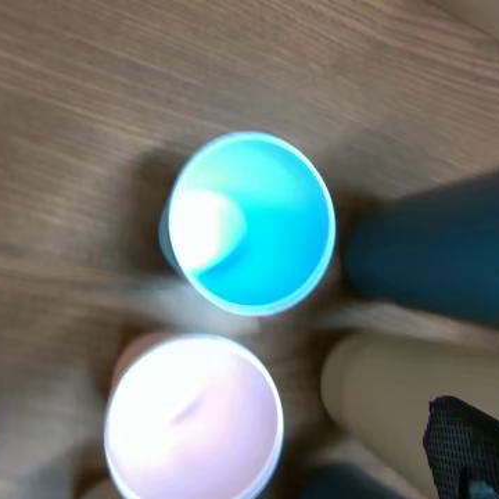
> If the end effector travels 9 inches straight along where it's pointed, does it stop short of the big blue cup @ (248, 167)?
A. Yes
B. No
B
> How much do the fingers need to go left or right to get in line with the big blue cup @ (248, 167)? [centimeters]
2.0 centimeters to the right
